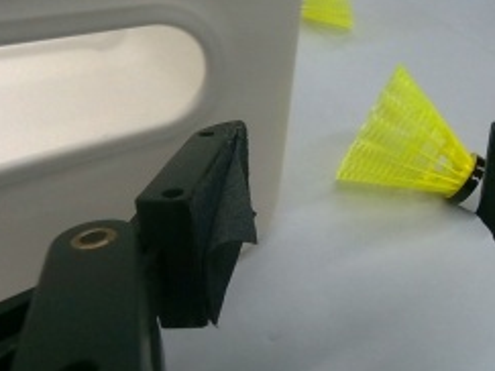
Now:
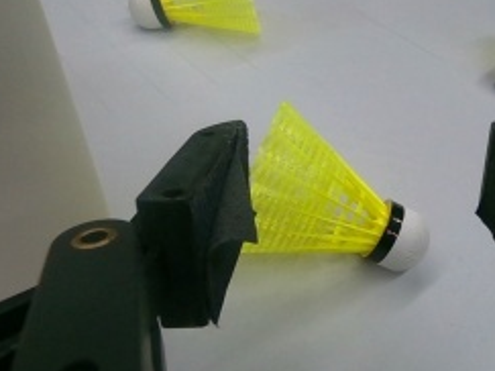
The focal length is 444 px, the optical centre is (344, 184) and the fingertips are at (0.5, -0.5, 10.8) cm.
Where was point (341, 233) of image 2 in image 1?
[429, 179]
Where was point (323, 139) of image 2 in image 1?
[426, 100]
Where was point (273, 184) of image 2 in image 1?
[377, 139]
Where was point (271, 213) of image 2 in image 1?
[372, 160]
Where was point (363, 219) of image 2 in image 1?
[448, 170]
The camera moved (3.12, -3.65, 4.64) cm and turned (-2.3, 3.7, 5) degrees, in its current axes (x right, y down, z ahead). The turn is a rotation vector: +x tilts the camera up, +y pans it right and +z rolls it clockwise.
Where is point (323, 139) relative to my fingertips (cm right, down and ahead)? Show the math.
In image 1: (426, 100)
Lens distortion: small
With the camera's turn undone = (426, 100) rotated by (2.3, -3.7, -5) degrees = (389, 77)
Disparity in x = 389 - 323 = 66 px
Pixels from centre = 389 - 344 = 45 px
Depth = (focal length × move right - pixels from centre × move ahead) / disparity = (444 × 3.12 - 45 × 4.64) / 66 = (1385.28 - 208.8) / 66 = 1176.48 / 66 = 17.8 cm
Right of the camera = (x - centre x) × depth / focal length = (323 - 344) × 17.8 / 444 = -0.8 cm
Down from the camera = (y - centre y) × depth / focal length = (139 - 184) × 17.8 / 444 = -1.8 cm
From the fingertips = (right, down, depth) - fingertips = (-0.8, -1.8, 17.8) - (0.5, -0.5, 10.8) = (-1.3, -1.3, 7.0) cm
Between the fingers? no
